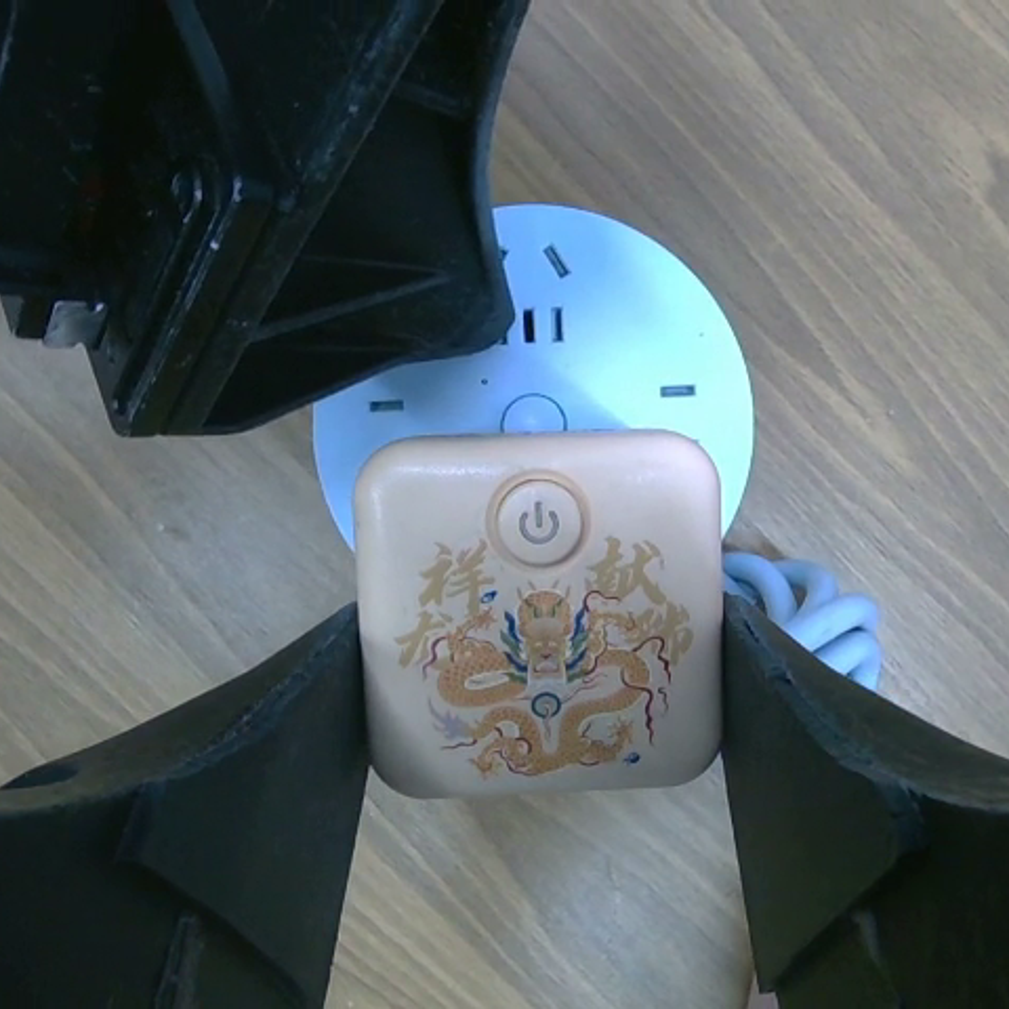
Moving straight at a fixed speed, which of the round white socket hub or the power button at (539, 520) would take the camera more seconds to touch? The round white socket hub.
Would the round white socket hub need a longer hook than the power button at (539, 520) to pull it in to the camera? Yes.
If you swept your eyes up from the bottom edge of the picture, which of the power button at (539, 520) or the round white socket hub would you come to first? The power button.
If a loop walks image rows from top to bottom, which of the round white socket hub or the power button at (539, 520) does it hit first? The round white socket hub.
